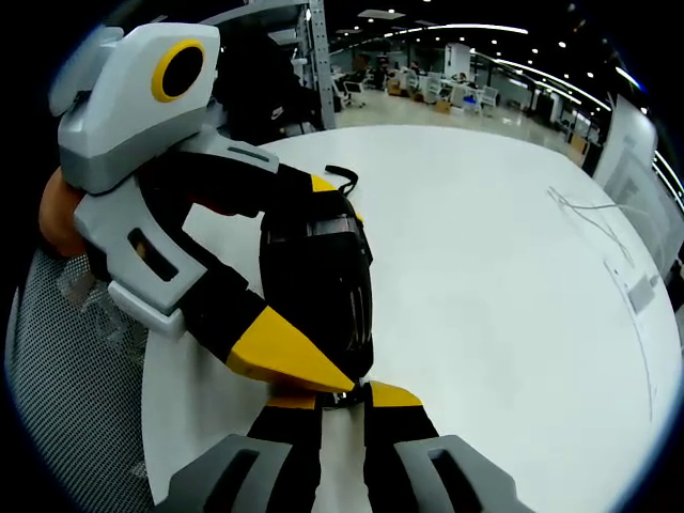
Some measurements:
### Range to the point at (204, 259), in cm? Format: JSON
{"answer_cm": 6.5}

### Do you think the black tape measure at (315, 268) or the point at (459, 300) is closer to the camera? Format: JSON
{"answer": "black tape measure at (315, 268)"}

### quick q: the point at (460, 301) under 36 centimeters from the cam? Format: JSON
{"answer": true}

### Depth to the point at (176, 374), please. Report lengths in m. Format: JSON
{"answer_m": 0.128}

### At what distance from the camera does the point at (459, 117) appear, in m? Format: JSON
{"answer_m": 2.568}

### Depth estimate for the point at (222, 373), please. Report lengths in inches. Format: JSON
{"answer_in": 5.2}

